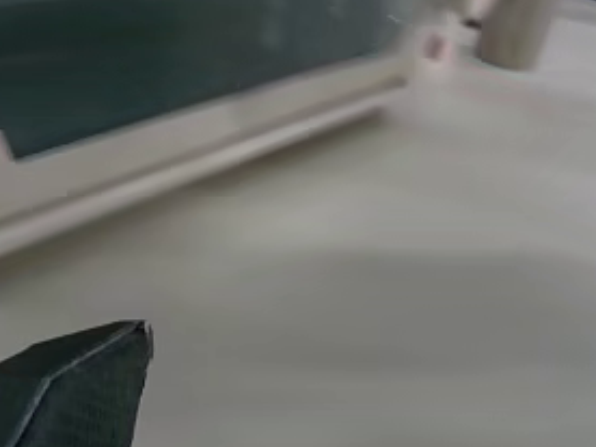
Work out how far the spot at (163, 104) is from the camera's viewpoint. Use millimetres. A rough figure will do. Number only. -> 336
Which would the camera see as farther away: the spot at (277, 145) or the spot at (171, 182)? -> spot at (277, 145)
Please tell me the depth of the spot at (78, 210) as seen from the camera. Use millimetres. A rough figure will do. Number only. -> 305
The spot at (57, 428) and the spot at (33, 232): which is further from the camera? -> spot at (33, 232)
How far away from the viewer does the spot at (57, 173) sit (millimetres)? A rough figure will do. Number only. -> 297
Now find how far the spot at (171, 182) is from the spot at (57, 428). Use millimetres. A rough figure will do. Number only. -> 270
